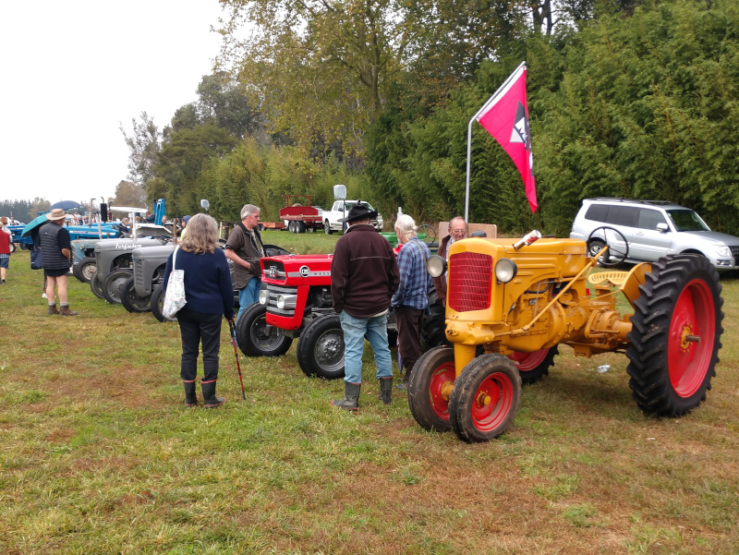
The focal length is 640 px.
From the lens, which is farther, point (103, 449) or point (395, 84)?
point (395, 84)

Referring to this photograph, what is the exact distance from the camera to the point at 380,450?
4184 mm

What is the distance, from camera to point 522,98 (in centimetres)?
771

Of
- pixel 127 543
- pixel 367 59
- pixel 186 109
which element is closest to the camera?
pixel 127 543

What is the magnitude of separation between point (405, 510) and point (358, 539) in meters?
0.39

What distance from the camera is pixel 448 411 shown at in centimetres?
437

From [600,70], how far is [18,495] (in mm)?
15074

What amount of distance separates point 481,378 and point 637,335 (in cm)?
128

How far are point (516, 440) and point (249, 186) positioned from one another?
123ft

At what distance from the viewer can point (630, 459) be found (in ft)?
13.2

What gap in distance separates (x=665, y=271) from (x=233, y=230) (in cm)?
447

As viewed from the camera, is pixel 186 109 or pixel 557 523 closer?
pixel 557 523

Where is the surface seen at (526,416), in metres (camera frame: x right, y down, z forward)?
(1.22, 1.07, 4.94)

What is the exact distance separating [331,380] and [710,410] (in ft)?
10.6

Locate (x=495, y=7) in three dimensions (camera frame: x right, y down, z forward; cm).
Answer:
(435, -930, 2197)

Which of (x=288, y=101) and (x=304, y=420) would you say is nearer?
(x=304, y=420)

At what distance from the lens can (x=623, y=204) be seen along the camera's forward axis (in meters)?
13.4

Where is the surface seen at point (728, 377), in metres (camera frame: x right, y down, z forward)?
(3.33, 0.92, 5.91)

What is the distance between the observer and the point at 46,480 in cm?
365

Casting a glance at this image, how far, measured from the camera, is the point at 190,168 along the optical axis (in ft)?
164

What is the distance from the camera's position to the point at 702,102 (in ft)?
41.6

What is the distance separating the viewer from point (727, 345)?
281 inches

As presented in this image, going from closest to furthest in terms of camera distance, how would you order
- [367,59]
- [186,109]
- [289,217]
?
[367,59] → [289,217] → [186,109]
